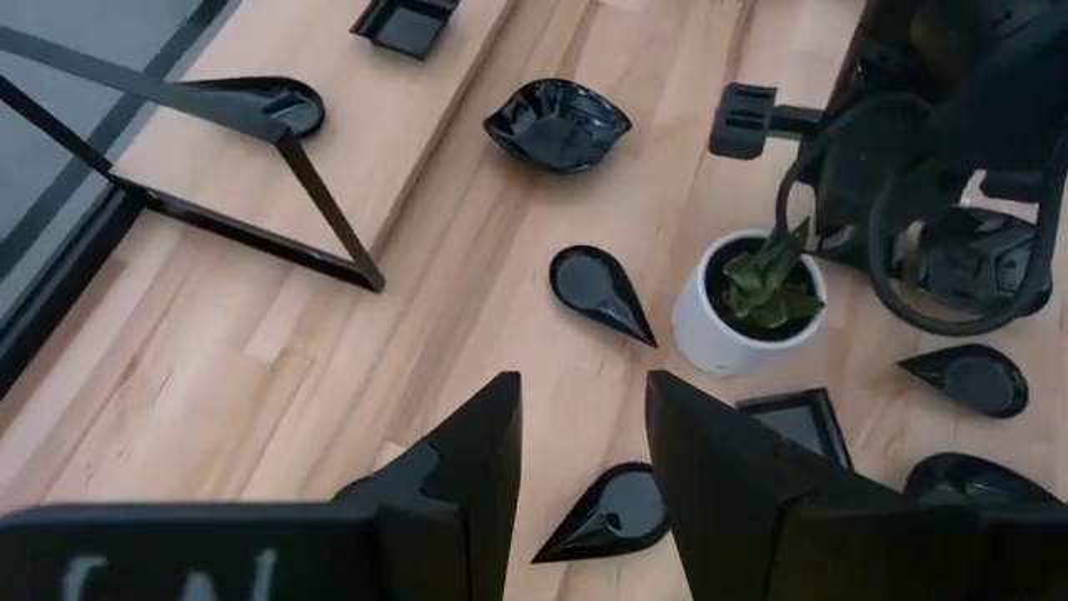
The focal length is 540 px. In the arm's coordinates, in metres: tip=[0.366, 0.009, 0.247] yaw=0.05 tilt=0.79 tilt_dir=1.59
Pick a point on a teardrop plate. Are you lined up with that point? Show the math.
Teardrop plate: pixel (604, 508)
Spot straight below the gripper: (546, 510)
Error right in the picture ≈ 0.035 m
Error up in the picture ≈ -0.001 m
Picture right, in the arm's axes = (cos(yaw), sin(yaw)) = (cos(0.05), sin(0.05)) = (0.999, 0.050)
Picture up, in the arm's axes = (-sin(yaw), cos(yaw)) = (-0.050, 0.999)
Move = error right * picture right + error up * picture up = 0.035 * (0.999, 0.050) + (-0.001) * (-0.050, 0.999) = (0.035, 0.001) m
Target = tip + move = (0.366, 0.009) + (0.035, 0.001) = (0.401, 0.010) m
Distance to move = sqrt(0.035^2 + 0.001^2) = 0.035 m
Lined up (within 0.02 m)? 0.035 >= 0.02, so no
